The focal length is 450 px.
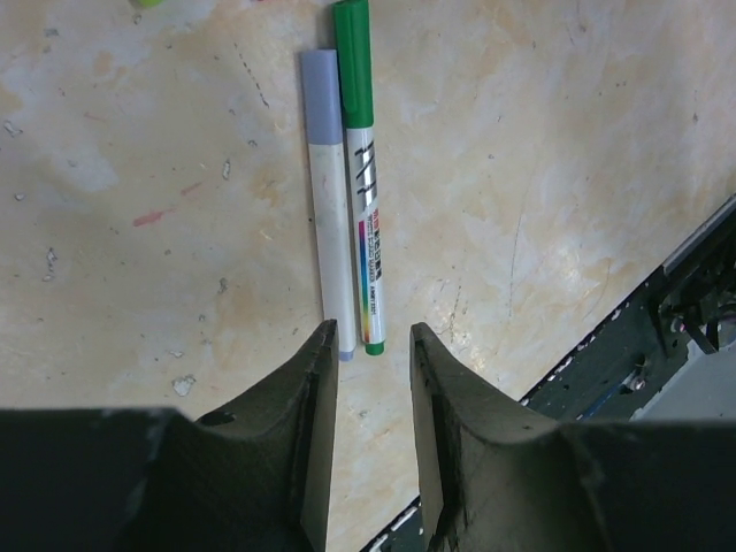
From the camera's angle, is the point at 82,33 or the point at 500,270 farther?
the point at 500,270

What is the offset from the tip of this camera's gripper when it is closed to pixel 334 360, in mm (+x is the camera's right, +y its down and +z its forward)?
(-12, 4, -23)

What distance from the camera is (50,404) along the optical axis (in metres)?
0.15

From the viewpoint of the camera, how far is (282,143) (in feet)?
0.53

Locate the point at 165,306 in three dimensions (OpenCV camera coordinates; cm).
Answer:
(-7.6, 1.1, 16.2)

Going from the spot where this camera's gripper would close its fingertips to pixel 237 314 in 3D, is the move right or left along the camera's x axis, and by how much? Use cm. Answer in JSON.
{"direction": "left", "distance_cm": 5.4}

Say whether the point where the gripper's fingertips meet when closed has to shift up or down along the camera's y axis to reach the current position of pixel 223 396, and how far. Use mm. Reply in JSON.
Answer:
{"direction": "down", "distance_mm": 30}

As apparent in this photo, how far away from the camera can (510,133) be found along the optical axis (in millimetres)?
207

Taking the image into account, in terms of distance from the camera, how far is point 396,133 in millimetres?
180

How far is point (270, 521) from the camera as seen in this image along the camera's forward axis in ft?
0.20

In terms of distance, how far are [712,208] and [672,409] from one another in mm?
189

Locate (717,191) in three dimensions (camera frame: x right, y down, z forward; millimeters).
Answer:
(240, -60, 311)

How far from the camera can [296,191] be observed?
0.17m

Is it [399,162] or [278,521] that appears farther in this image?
[399,162]

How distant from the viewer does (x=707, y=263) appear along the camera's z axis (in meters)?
0.32

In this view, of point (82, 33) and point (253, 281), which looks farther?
point (253, 281)

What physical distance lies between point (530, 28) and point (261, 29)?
4.62 inches

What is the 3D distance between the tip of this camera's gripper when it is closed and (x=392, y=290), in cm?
6.0

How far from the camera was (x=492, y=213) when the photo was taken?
22.0 cm

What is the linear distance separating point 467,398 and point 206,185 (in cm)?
11.5

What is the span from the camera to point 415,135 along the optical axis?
0.18m

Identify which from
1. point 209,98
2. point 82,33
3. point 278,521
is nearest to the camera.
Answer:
point 278,521

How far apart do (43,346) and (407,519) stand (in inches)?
8.74

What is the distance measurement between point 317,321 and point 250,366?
0.110 feet

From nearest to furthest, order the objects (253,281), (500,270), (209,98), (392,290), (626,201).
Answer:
(209,98) → (253,281) → (392,290) → (500,270) → (626,201)

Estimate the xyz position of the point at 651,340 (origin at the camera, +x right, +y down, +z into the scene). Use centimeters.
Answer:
(20.9, 4.8, 33.5)

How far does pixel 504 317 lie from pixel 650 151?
0.430ft
